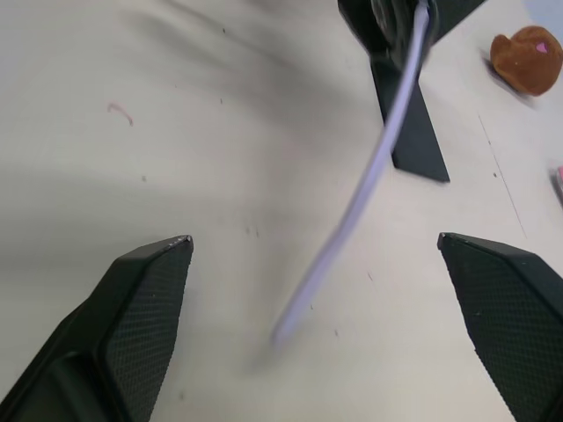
Input: Depth reading at the surface at 423,127?
Output: Approx. 0.264 m
Input: Depth reading at the surface at 522,314?
Output: Approx. 0.068 m
Input: Depth reading at the surface at 189,23?
Output: Approx. 0.171 m
Input: Depth reading at the surface at 433,23?
Output: Approx. 0.106 m
